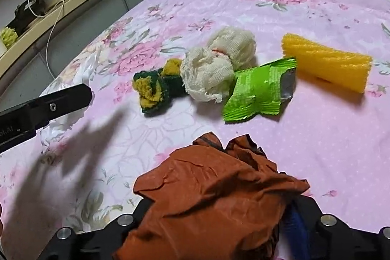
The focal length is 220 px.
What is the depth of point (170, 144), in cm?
16.7
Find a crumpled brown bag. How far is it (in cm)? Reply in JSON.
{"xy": [208, 212], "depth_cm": 7.7}
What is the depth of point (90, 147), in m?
0.18
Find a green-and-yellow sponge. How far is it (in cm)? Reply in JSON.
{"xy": [157, 90], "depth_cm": 18.3}
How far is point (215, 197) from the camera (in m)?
0.08
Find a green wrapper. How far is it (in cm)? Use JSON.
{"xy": [258, 94], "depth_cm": 15.9}
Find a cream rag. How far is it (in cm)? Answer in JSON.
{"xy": [215, 66], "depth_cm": 16.8}
